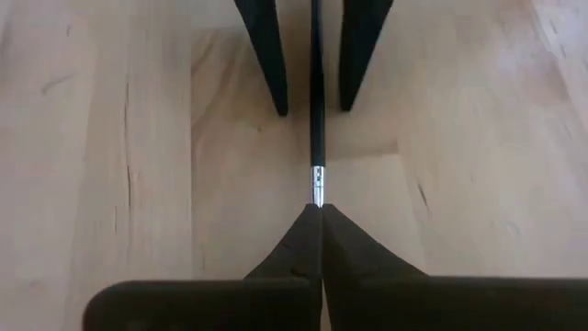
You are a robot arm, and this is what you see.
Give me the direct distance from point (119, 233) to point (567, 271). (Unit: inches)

~7.2 inches

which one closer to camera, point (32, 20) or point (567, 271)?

Point (567, 271)

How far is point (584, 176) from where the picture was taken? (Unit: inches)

~5.3 inches

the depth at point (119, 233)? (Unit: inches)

~4.7 inches

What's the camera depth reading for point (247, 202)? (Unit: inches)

~4.9 inches

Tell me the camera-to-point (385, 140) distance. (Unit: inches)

~5.4 inches

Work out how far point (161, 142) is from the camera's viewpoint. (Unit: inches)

~5.2 inches

